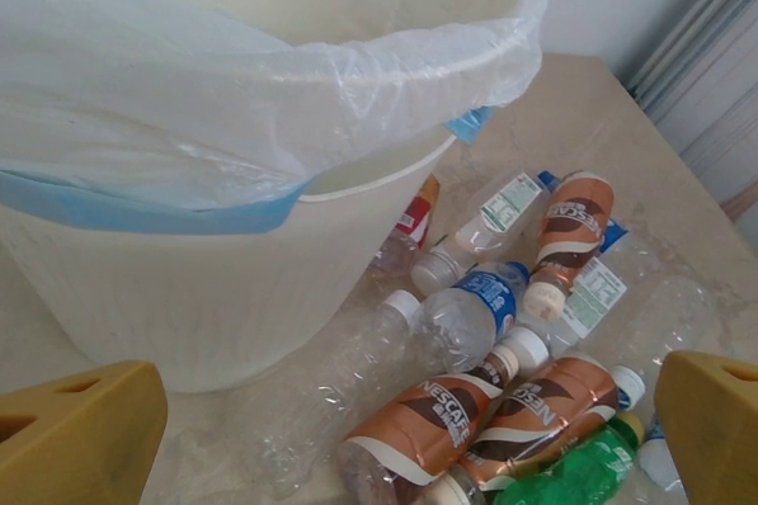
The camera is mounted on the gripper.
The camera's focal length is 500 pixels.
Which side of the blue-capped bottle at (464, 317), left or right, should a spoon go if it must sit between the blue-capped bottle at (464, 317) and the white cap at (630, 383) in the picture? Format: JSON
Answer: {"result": "right"}
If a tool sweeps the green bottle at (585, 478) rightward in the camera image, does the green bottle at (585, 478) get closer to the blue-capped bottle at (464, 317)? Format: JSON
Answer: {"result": "no"}
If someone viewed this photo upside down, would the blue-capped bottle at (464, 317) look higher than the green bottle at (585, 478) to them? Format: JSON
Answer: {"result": "no"}
